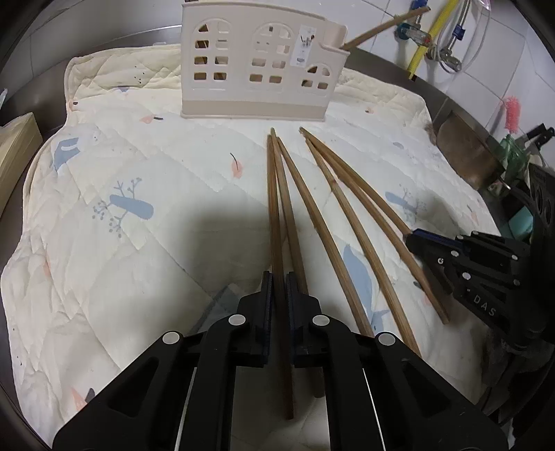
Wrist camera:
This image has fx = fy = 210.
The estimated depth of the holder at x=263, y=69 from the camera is 186 mm.
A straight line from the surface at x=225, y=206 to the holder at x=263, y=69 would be 158 mm long.
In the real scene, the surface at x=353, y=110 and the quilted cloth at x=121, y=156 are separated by 355 mm, point to point.
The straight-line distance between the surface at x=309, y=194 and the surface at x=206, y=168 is 91 mm.
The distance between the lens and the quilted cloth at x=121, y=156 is 162 mm.
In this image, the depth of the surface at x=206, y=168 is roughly 173 mm.
